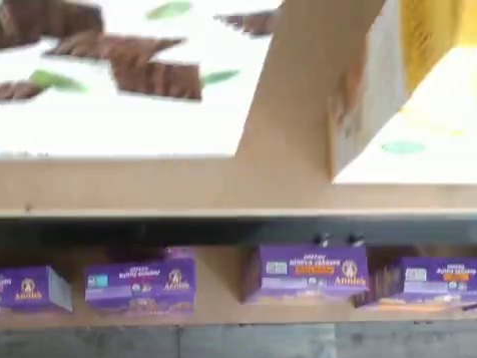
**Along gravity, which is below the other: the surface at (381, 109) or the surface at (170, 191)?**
The surface at (170, 191).

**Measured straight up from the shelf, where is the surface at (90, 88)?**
8.2cm.

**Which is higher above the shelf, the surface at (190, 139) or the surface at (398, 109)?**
The surface at (398, 109).

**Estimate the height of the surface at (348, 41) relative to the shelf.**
0.0cm.

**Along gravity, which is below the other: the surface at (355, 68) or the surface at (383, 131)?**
The surface at (355, 68).

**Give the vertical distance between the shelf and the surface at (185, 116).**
5.4cm.

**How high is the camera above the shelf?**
30.1cm.

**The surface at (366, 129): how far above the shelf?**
5.5cm.

